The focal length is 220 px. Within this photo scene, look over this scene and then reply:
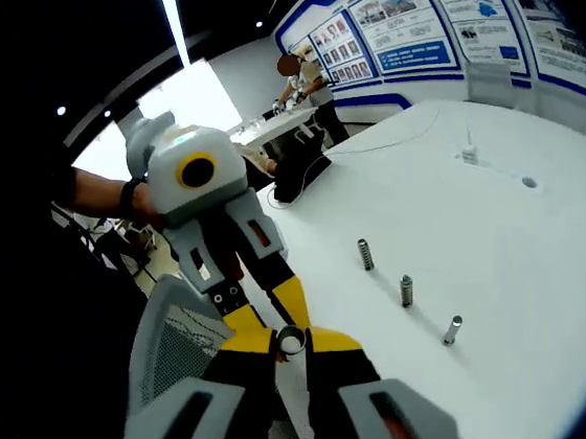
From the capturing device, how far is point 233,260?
190 millimetres

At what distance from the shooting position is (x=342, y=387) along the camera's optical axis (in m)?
0.05

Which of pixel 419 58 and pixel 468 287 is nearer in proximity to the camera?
pixel 468 287

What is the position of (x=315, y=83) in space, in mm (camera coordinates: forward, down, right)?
(2012, -1455, 239)

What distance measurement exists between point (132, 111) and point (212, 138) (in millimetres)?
4905

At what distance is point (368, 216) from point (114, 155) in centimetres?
475.6

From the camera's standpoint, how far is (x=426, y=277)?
261 mm

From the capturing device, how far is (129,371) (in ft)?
0.49

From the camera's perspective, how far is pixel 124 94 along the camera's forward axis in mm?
2910

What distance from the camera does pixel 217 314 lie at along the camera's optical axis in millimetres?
324

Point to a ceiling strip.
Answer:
(167, 9)

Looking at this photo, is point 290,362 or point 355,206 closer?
point 290,362

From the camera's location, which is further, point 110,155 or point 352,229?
point 110,155

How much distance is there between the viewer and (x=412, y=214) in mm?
365

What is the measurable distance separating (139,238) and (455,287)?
404.3cm

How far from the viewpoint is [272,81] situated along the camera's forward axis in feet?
13.16

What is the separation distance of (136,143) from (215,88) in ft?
15.25

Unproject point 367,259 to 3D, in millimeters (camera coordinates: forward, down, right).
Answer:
(308, 59, 110)
